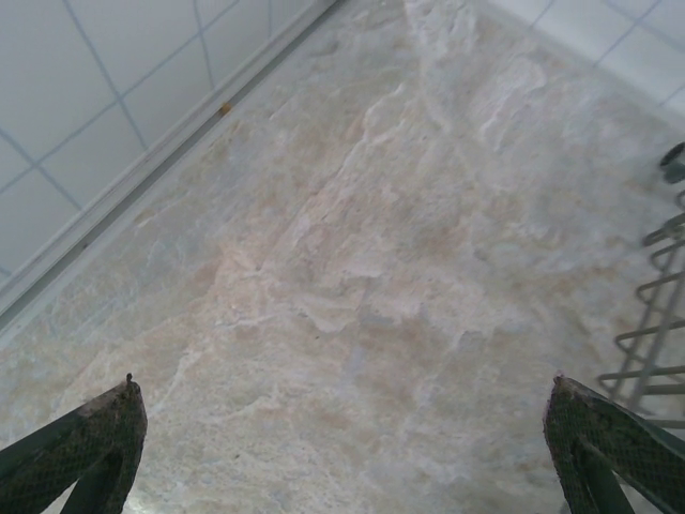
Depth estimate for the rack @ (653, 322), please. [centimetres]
30.8 cm
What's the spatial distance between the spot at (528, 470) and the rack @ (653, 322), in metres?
0.150 m
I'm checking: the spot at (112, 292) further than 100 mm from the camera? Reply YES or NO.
YES
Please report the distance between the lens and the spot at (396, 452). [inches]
10.1 in
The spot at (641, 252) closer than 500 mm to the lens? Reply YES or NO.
YES
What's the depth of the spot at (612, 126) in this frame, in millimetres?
372 mm
